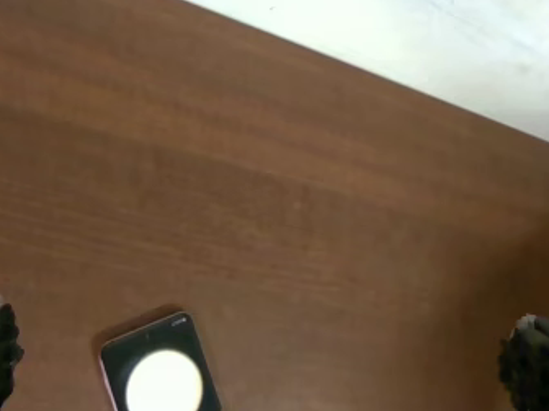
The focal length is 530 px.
Horizontally, the phone at (152,359) is offset from the gripper to the left.
From the lens, the phone at (152,359) is about 38.5 centimeters away.
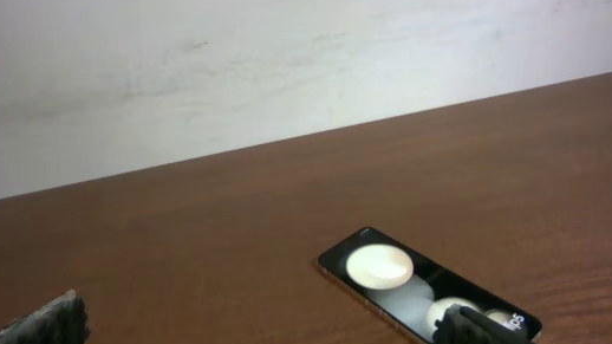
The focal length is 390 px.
Horizontally, the phone at (402,283) is offset from the gripper to the right.
From the lens, the phone at (402,283) is about 31.9 centimeters away.
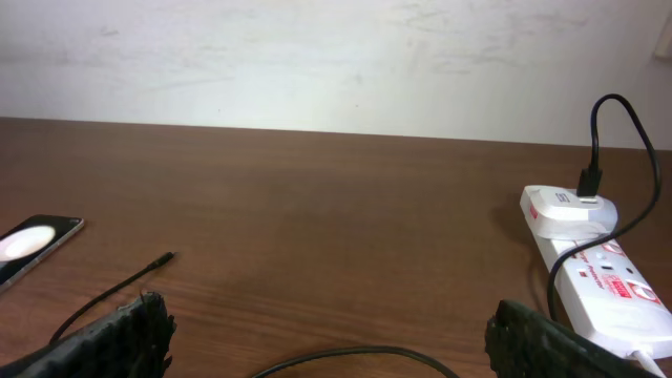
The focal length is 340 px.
Horizontally, the phone at (32,240) is offset from the gripper to the left.
From the lens, the phone at (32,240) is about 37.6 centimeters away.
